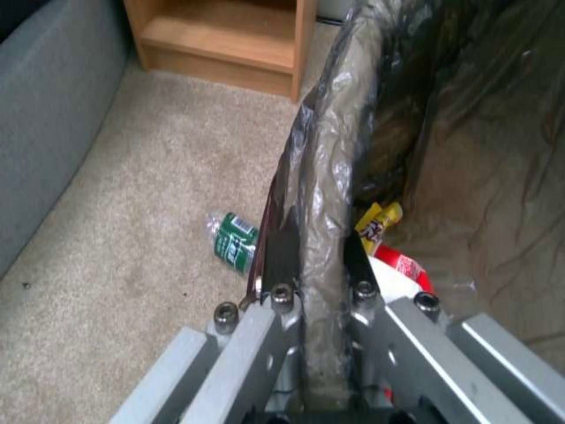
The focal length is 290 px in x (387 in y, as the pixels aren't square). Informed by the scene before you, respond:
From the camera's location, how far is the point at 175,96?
26.14 inches

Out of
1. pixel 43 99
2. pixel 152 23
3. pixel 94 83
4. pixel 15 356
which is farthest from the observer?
pixel 152 23

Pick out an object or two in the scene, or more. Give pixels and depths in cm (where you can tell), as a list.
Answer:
- green-labelled bottle (232, 241): 44.6 cm
- yellow wrapper (380, 219)

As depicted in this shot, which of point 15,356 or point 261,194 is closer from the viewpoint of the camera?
point 15,356

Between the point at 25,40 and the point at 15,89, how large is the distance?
61 mm

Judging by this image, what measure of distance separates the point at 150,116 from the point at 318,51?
46.9 centimetres

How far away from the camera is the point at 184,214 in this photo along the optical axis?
0.508 metres

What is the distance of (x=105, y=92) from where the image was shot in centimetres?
59.6

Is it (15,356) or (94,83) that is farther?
(94,83)

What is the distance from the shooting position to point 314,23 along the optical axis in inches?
33.16

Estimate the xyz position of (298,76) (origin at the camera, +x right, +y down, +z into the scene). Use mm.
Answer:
(37, -234, 649)

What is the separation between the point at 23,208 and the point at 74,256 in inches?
3.77

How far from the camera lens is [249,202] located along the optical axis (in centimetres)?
53.2

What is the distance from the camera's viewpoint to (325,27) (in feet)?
2.867

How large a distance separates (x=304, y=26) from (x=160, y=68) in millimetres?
362

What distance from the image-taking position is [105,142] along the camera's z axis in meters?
0.582

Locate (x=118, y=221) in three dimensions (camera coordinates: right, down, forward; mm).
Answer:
(-282, 9, 495)

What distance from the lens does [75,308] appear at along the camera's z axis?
0.419 metres
